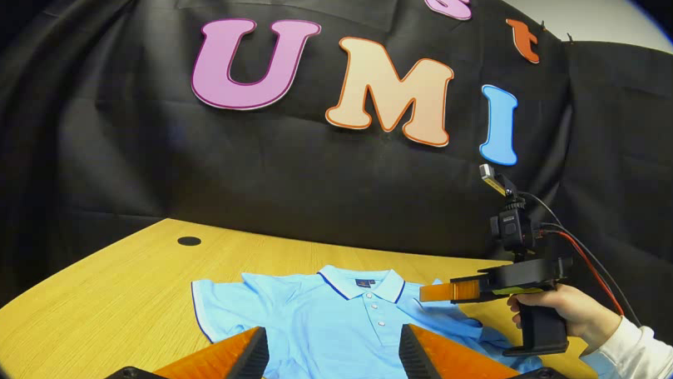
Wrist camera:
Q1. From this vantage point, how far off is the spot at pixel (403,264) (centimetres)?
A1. About 59.3 cm.

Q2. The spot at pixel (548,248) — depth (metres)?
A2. About 0.625 m.

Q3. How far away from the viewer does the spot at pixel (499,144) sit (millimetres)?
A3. About 675 mm.

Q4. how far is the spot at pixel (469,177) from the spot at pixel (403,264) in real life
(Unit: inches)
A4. About 13.2 in.

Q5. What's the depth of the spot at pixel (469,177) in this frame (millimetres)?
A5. About 681 mm.

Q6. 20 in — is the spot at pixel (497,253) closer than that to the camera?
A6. No.

